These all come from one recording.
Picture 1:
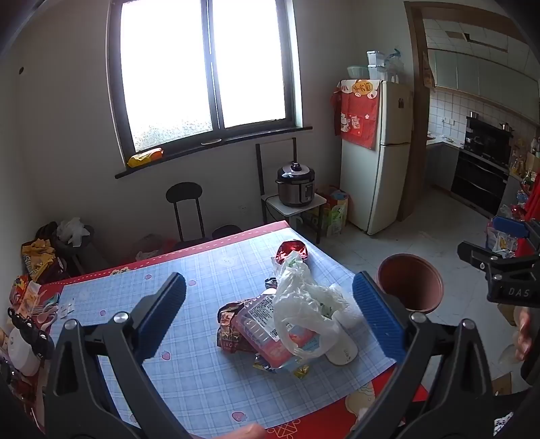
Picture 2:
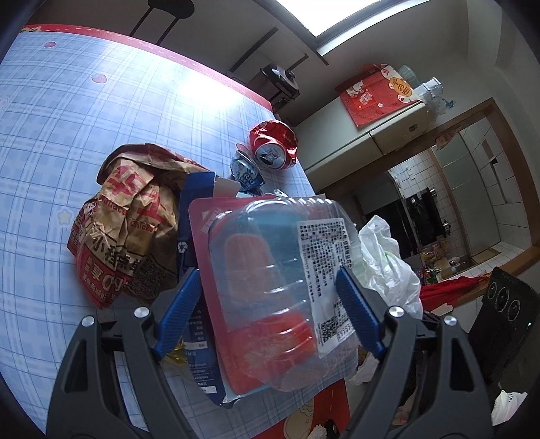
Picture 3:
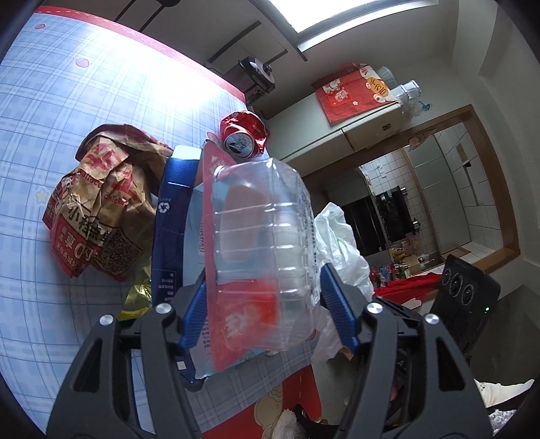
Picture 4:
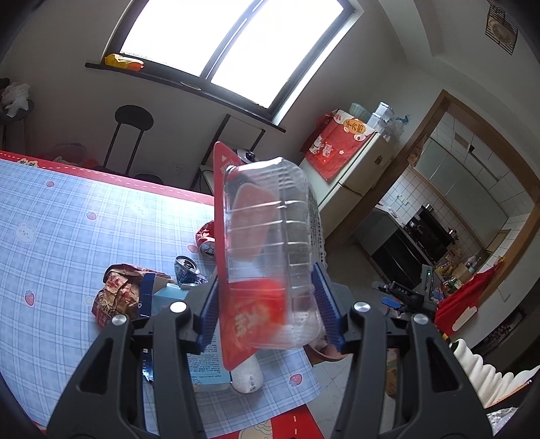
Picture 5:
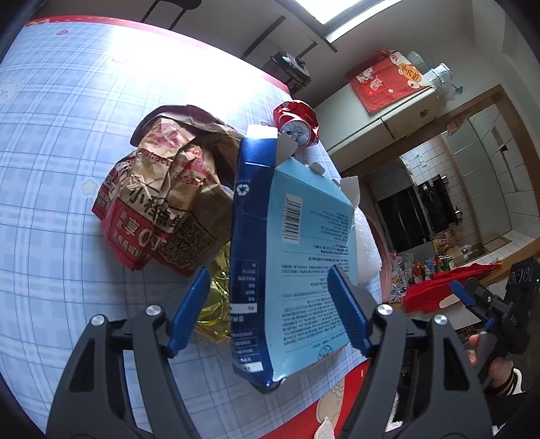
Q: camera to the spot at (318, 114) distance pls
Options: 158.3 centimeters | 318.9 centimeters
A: 158.3 centimeters
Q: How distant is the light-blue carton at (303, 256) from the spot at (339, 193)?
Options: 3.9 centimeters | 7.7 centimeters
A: 7.7 centimeters
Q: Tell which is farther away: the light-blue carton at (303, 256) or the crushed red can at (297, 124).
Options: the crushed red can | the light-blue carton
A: the crushed red can
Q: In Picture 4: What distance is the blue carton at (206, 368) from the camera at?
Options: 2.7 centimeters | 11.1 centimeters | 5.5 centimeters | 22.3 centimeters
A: 22.3 centimeters
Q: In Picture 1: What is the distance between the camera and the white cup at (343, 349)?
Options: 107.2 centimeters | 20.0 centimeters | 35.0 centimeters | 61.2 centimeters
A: 35.0 centimeters
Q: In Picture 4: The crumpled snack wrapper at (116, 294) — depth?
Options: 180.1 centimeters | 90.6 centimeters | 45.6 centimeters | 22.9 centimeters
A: 22.9 centimeters
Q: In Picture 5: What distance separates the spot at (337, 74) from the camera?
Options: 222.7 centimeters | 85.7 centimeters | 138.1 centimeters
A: 138.1 centimeters
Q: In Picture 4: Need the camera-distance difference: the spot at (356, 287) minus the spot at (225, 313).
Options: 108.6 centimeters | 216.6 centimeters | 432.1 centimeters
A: 216.6 centimeters
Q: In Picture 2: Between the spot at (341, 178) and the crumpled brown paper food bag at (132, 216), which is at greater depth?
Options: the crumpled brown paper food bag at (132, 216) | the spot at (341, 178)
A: the spot at (341, 178)
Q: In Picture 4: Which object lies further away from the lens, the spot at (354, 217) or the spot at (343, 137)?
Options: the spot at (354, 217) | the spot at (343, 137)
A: the spot at (354, 217)
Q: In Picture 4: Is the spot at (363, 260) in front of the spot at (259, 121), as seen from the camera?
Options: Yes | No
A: No
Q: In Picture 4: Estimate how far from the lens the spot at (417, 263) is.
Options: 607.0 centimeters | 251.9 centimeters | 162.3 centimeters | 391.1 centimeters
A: 251.9 centimeters
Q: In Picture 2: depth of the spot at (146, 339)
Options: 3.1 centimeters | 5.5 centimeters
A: 5.5 centimeters
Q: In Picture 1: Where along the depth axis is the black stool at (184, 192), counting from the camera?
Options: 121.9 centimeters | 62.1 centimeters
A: 121.9 centimeters
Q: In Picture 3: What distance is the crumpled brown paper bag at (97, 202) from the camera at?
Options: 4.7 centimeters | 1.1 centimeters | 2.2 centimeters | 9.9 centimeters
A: 9.9 centimeters
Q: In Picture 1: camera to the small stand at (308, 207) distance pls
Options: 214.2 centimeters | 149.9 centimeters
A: 149.9 centimeters
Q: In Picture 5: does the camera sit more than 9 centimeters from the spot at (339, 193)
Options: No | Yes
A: Yes
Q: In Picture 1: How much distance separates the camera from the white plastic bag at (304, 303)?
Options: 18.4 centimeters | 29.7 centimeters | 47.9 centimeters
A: 29.7 centimeters
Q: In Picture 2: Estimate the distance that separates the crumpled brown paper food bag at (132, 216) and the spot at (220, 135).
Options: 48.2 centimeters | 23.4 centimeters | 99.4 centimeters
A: 23.4 centimeters
